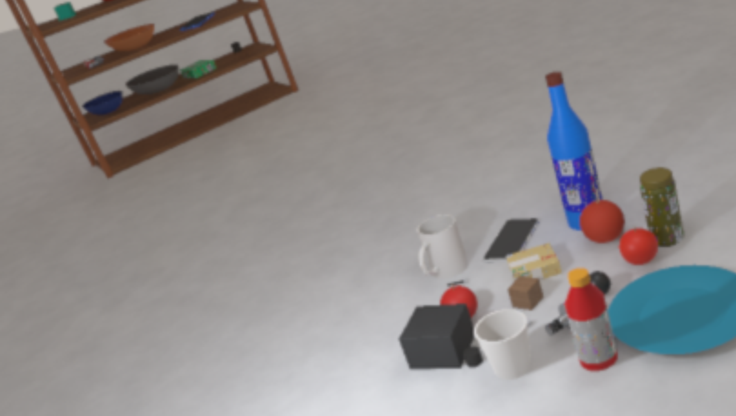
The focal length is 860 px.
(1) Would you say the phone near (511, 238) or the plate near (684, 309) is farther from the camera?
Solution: I'd go with the phone.
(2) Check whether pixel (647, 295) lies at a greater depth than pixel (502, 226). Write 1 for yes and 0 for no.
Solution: 0
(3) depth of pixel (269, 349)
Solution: Roughly 1.57m from the viewpoint.
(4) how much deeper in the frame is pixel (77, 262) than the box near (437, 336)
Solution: by 0.92m
